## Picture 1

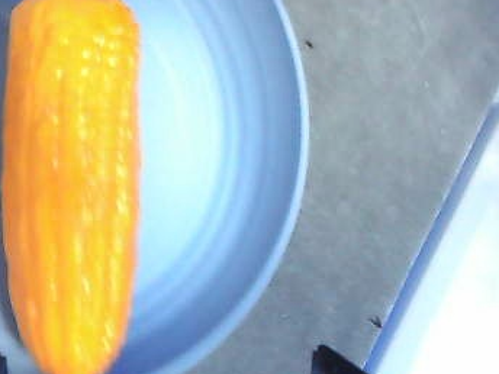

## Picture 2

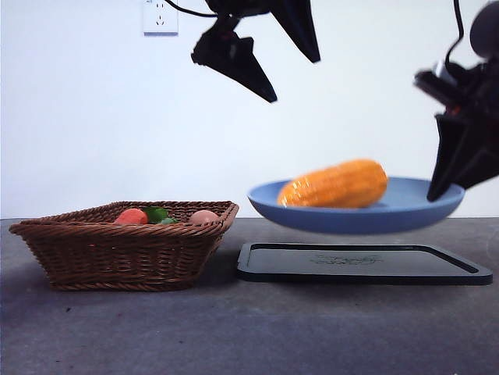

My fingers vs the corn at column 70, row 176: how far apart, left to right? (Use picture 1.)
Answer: left: 3.3 centimetres
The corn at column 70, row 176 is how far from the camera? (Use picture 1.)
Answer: 22.6 centimetres
